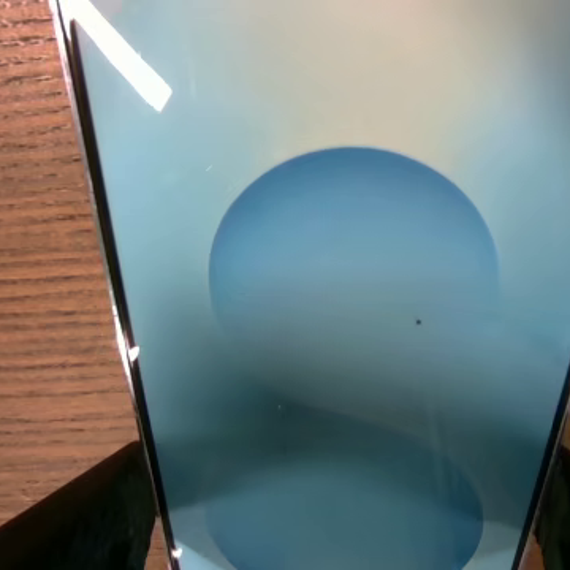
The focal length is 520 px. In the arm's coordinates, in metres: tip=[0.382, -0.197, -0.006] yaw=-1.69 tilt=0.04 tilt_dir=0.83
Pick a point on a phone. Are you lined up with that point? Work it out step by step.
Phone: at (361, 155)
Where the gripper would land: (345, 468)
Gap right in the image ≈ 0.001 m
Gap up in the image ≈ 0.058 m
Image right, in the arm's axes = (cos(yaw), sin(yaw)) = (cos(-1.69), sin(-1.69)) = (-0.119, -0.993)
Image up, in the arm's axes = (-sin(yaw), cos(yaw)) = (0.993, -0.119)
Move = gap right × image right + gap up × image up = 0.001 × (-0.119, -0.993) + 0.058 × (0.993, -0.119) = (0.057, -0.008) m
New position = tip + move = (0.382, -0.197) + (0.057, -0.008) = (0.439, -0.205) m
Length of the move = √(0.057² + (-0.008)²) = 0.058 m
Lined up (within 0.02 m)? 0.058 ≥ 0.02, so no
